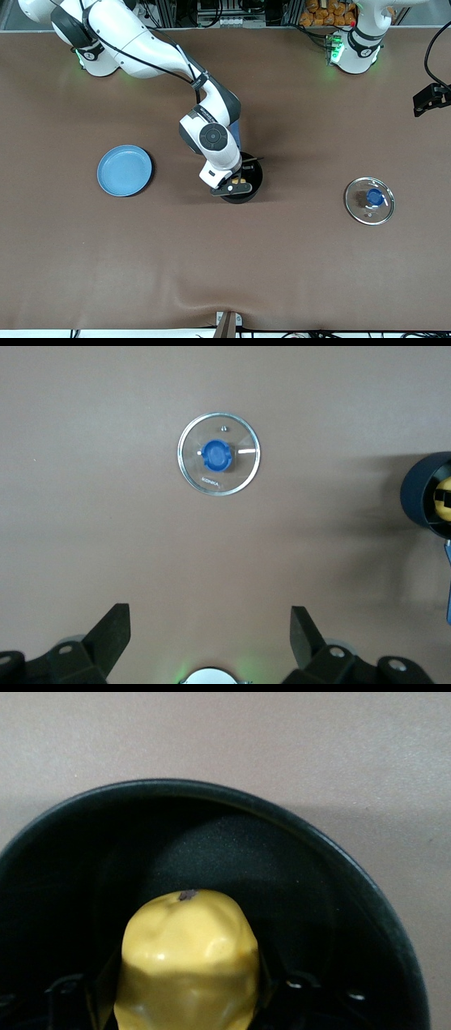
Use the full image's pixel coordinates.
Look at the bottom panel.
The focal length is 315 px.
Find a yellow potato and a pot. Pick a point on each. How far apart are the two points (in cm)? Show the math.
Yellow potato: at (189, 953), depth: about 13.0 cm
Pot: at (191, 792), depth: about 10.0 cm
Difference across the image: about 6.3 cm
Depth difference = 13.0 - 10.0 = 3.0 cm
Straight-line distance = sqrt(difference across the image^2 + depth difference^2) = sqrt(6.3^2 + 3.0^2) = 7.0 cm
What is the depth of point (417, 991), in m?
0.09
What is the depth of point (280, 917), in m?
0.17
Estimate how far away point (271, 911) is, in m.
0.17
